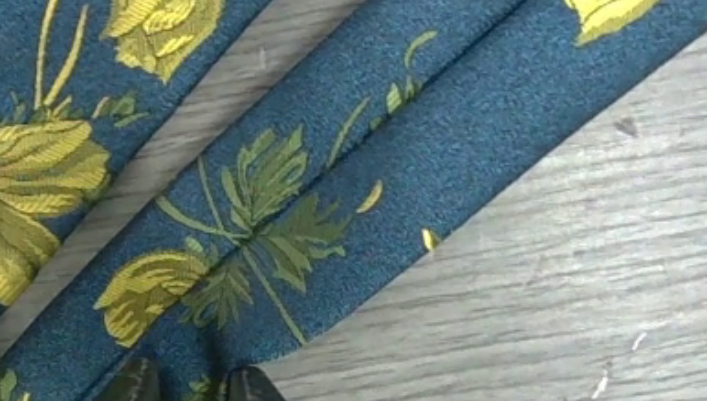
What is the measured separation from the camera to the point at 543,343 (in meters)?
0.16

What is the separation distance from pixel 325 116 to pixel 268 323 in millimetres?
38

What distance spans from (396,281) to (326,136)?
3.0 centimetres

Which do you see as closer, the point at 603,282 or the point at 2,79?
the point at 2,79

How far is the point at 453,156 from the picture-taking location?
0.461 ft

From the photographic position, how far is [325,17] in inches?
5.45

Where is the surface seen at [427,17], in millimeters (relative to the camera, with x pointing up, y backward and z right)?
(29, -137, 11)

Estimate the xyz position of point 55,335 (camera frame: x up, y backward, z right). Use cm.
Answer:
(-2.4, -13.6, -5.4)

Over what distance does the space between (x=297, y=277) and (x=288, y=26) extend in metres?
0.04

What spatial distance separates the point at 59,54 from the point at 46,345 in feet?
0.17

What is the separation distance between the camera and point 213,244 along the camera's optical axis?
139 mm

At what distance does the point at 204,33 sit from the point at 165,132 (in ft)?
0.06

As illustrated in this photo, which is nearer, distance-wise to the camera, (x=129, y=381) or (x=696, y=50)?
(x=129, y=381)

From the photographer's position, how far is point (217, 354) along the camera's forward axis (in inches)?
5.60

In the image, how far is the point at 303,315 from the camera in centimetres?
14.3

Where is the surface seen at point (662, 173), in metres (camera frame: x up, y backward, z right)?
(0.004, -0.152, 0.053)

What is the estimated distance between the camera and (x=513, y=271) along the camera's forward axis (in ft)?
0.50

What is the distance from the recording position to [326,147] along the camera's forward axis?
139 millimetres

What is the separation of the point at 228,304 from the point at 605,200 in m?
0.07

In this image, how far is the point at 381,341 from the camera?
0.15 m
